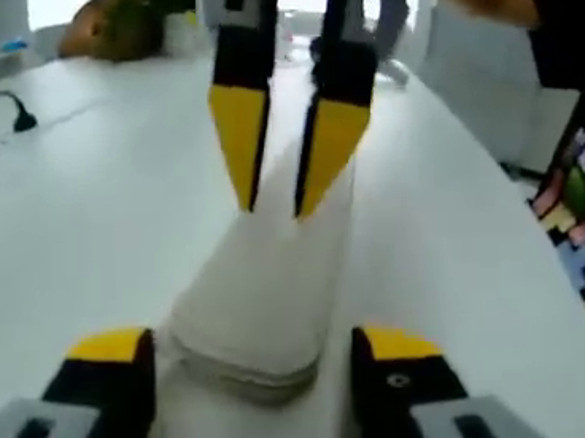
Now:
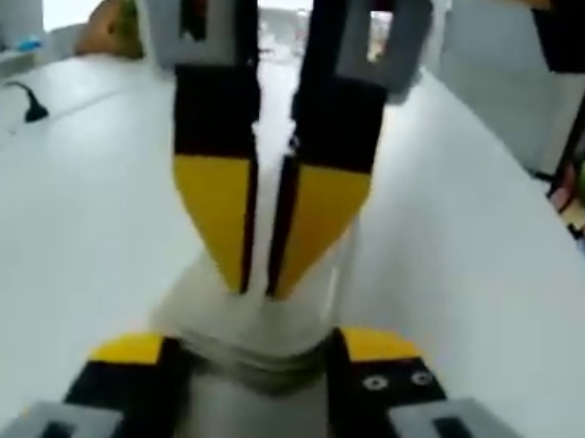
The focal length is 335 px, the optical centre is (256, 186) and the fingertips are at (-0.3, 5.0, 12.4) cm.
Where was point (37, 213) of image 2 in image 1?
[34, 230]
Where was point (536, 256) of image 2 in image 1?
[515, 256]
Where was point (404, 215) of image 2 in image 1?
[390, 217]
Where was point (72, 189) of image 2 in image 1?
[67, 205]
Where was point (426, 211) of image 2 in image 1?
[411, 213]
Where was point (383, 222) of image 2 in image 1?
[371, 226]
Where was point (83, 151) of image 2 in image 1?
[74, 160]
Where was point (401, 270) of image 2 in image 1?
[388, 274]
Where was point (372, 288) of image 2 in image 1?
[361, 292]
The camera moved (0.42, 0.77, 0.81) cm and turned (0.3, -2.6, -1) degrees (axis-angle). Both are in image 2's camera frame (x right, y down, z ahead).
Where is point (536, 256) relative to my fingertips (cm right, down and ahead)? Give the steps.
In image 1: (515, 256)
Lens distortion: too large to triangulate
Depth ≈ 16.4 cm
Right of the camera ≈ 19.1 cm
Down from the camera ≈ 4.7 cm
From the fingertips = (right, down, depth) − fingertips = (19.1, 4.7, 16.4) − (-0.3, 5.0, 12.4) = (19.4, -0.3, 4.0) cm
Between the fingers? no
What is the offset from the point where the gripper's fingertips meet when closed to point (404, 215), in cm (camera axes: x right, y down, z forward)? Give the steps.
In image 1: (390, 217)
Lens distortion: too large to triangulate
Depth ≈ 20.8 cm
Right of the camera ≈ 9.9 cm
Down from the camera ≈ 1.9 cm
From the fingertips = (right, down, depth) − fingertips = (9.9, 1.9, 20.8) − (-0.3, 5.0, 12.4) = (10.2, -3.1, 8.4) cm
Between the fingers? no
